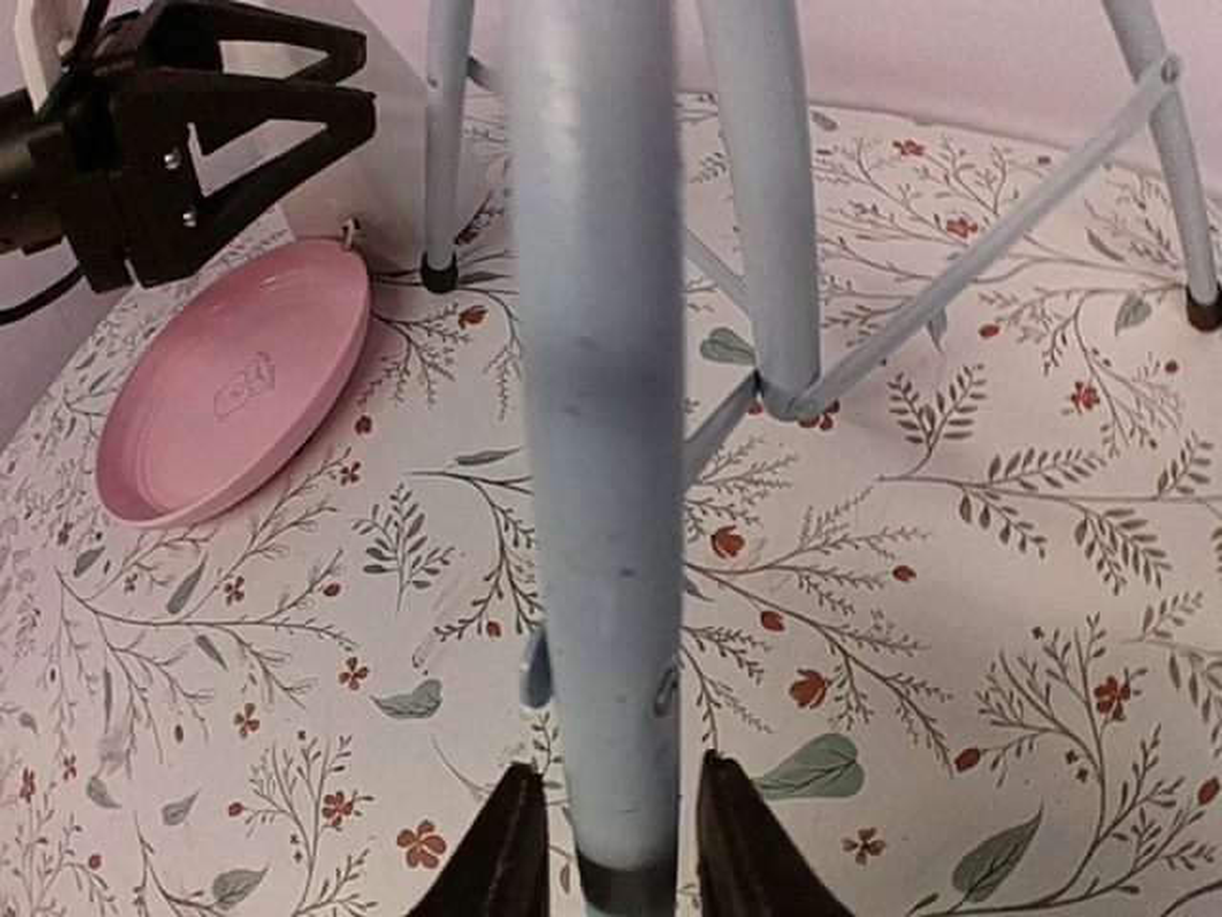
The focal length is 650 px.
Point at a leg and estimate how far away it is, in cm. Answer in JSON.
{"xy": [592, 77], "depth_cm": 3.8}
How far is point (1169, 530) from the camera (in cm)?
16.5
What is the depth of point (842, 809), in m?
0.154
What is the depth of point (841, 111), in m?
0.342
